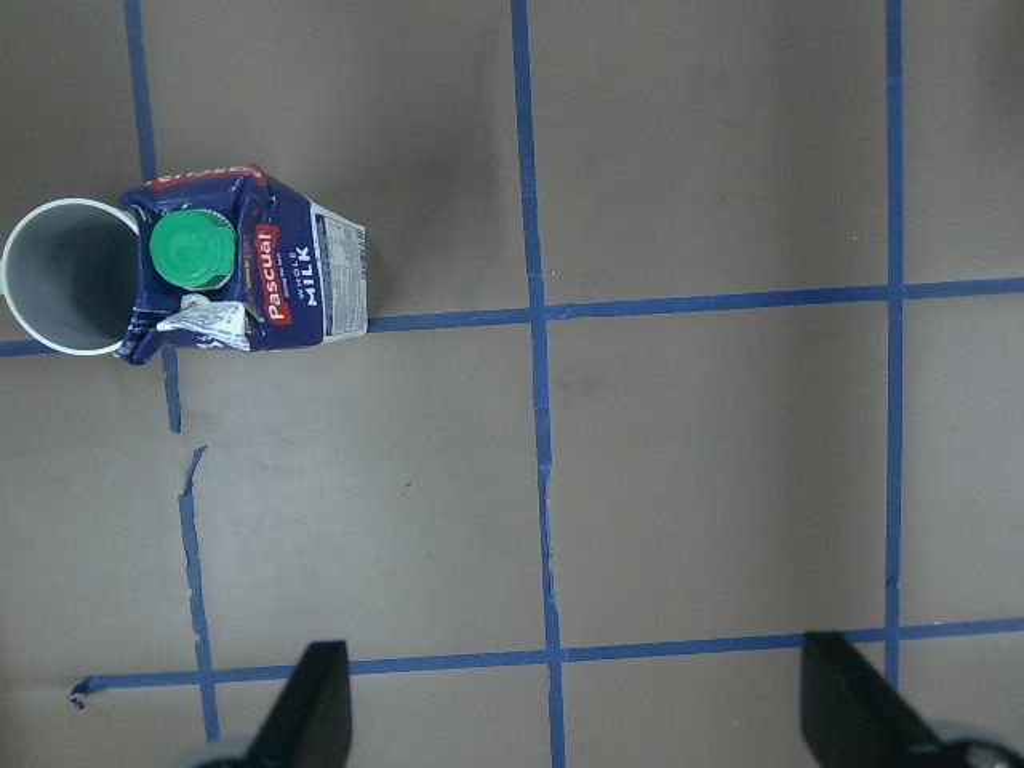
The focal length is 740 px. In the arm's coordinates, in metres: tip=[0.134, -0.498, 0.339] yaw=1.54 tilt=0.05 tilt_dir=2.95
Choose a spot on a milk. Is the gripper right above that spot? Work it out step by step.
Milk: pixel (248, 266)
Spot straight below the gripper: (531, 438)
Error right in the image ≈ -0.117 m
Error up in the image ≈ 0.098 m
Image right, in the arm's axes = (cos(yaw), sin(yaw)) = (cos(1.54), sin(1.54)) = (0.031, 1.000)
Image up, in the arm's axes = (-sin(yaw), cos(yaw)) = (-1.000, 0.031)
Move = error right · image right + error up · image up = -0.117 · (0.031, 1.000) + 0.098 · (-1.000, 0.031) = (-0.102, -0.114) m
Target = tip + move = (0.134, -0.498) + (-0.102, -0.114) = (0.032, -0.612) m
Length of the move = √((-0.102)² + (-0.114)²) = 0.153 m
Lined up (within 0.02 m)? 0.153 ≥ 0.02, so no
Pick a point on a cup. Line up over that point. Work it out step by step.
Cup: pixel (64, 276)
Spot straight below the gripper: (531, 438)
Error right in the image ≈ -0.275 m
Error up in the image ≈ 0.110 m
Image right, in the arm's axes = (cos(yaw), sin(yaw)) = (cos(1.54), sin(1.54)) = (0.031, 1.000)
Image up, in the arm's axes = (-sin(yaw), cos(yaw)) = (-1.000, 0.031)
Move = error right · image right + error up · image up = -0.275 · (0.031, 1.000) + 0.110 · (-1.000, 0.031) = (-0.119, -0.272) m
Target = tip + move = (0.134, -0.498) + (-0.119, -0.272) = (0.015, -0.770) m
Length of the move = √((-0.119)² + (-0.272)²) = 0.297 m
Already lined up (within 0.02 m)? 0.297 ≥ 0.02, so no
